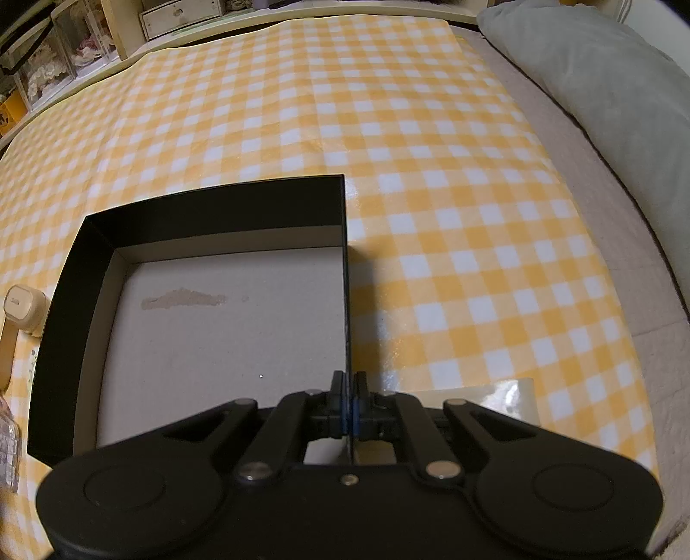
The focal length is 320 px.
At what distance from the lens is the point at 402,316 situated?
8.10 inches

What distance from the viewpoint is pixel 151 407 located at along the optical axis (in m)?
0.178

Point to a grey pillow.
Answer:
(604, 78)

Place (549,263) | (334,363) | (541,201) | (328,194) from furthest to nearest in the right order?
1. (541,201)
2. (549,263)
3. (334,363)
4. (328,194)

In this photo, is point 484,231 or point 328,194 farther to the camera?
point 484,231

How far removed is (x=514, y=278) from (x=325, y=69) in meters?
0.325

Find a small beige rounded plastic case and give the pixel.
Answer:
(22,308)

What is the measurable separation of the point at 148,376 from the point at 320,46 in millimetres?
448

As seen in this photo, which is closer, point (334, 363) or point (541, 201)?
point (334, 363)

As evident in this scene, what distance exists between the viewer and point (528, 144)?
28.4 cm

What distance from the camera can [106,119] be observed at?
307mm

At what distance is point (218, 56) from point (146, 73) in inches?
4.83

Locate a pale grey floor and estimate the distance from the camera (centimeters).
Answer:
(216, 323), 20.2 centimeters

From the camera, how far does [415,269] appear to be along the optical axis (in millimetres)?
220

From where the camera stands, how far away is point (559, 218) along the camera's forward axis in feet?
0.785

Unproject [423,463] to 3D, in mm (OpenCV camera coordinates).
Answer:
(14, 33, 57)

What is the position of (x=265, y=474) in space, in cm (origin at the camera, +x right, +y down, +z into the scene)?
(-1.6, 3.3, 5.2)

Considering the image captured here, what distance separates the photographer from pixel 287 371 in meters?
0.188

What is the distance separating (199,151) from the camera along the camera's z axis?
0.901 feet

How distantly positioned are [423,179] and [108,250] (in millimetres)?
258
